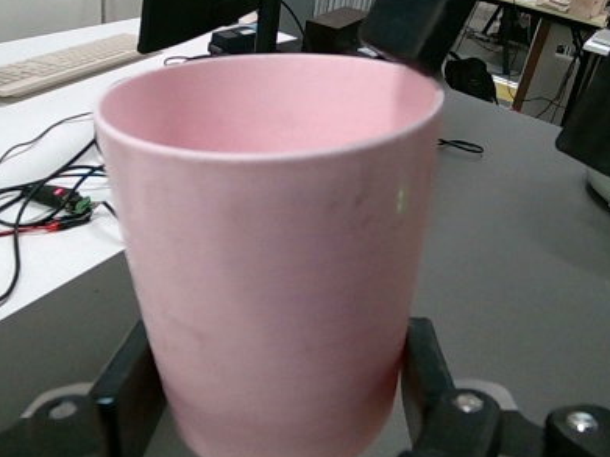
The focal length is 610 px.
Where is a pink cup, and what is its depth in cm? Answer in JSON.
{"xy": [272, 177], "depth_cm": 9.1}
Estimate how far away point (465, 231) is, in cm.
87.8
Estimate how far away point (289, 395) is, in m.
0.114
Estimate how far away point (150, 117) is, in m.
0.137
